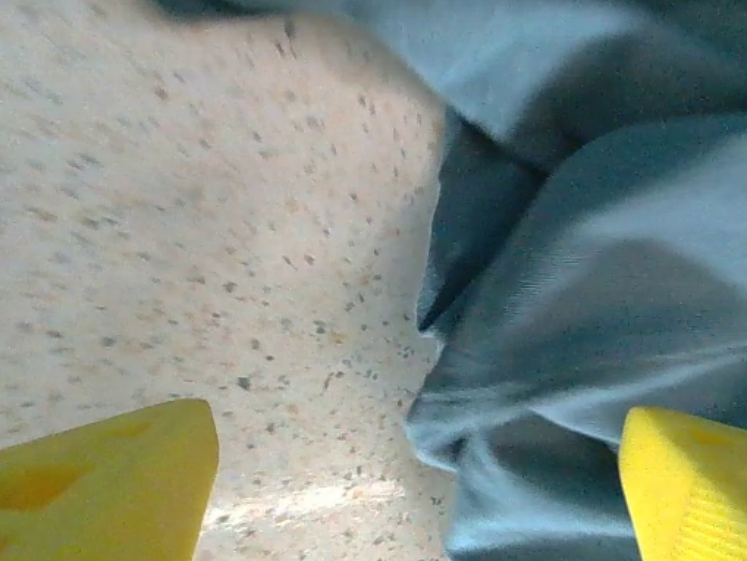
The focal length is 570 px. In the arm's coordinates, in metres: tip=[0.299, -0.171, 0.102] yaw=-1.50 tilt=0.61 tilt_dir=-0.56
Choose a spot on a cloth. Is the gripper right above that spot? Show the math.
Cloth: pixel (649, 46)
Going straight down, the gripper lands at: (311, 341)
Offset right in the picture ≈ 0.076 m
Offset up in the picture ≈ 0.082 m
Picture right, in the arm's axes = (cos(yaw), sin(yaw)) = (cos(-1.50), sin(-1.50)) = (0.071, -0.997)
Picture up, in the arm's axes = (-sin(yaw), cos(yaw)) = (0.997, 0.071)
Move = offset right × picture right + offset up × picture up = 0.076 × (0.071, -0.997) + 0.082 × (0.997, 0.071) = (0.087, -0.070) m
Goal = tip + move = (0.299, -0.171) + (0.087, -0.070) = (0.386, -0.241) m
Distance to move = √(0.087² + (-0.070)²) = 0.112 m
Lined up (within 0.02 m)? 0.112 ≥ 0.02, so no
